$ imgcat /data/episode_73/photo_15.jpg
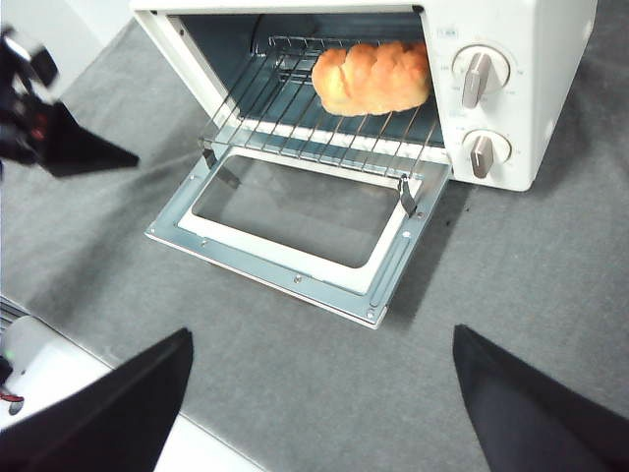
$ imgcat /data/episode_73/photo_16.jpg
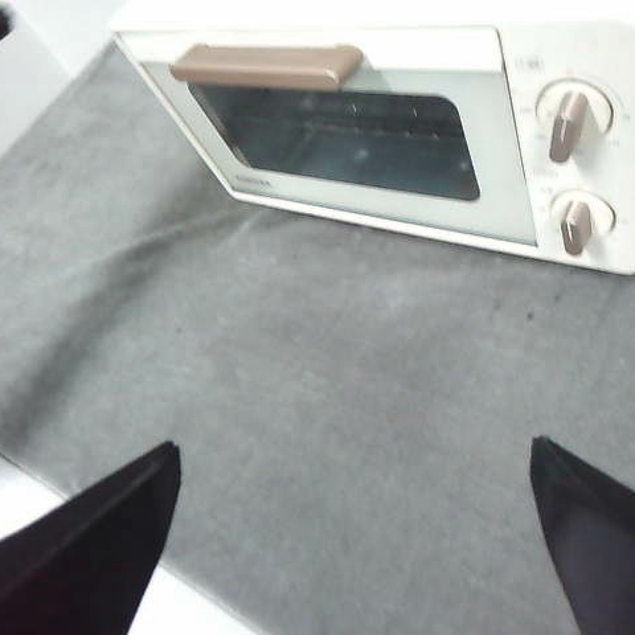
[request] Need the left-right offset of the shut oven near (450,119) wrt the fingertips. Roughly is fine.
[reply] right 5 centimeters
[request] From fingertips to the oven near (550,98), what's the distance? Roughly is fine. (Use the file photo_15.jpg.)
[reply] around 30 centimeters
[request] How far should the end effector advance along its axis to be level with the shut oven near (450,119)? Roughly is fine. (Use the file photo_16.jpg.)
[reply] around 26 centimeters
